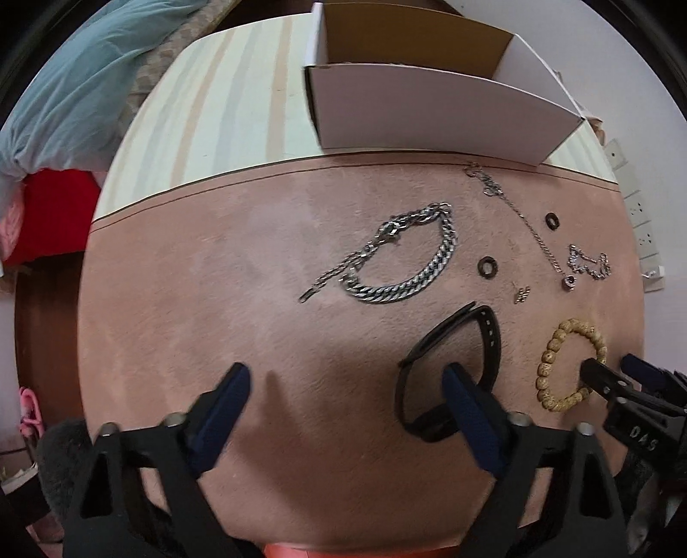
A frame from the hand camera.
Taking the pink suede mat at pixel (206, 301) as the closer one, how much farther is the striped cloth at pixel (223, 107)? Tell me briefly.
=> The striped cloth at pixel (223, 107) sits 0.026 metres further back.
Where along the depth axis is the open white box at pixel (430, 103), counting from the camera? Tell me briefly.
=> Depth: 0.116 metres.
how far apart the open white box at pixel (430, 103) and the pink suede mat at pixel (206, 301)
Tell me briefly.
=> Close to 0.176 metres.
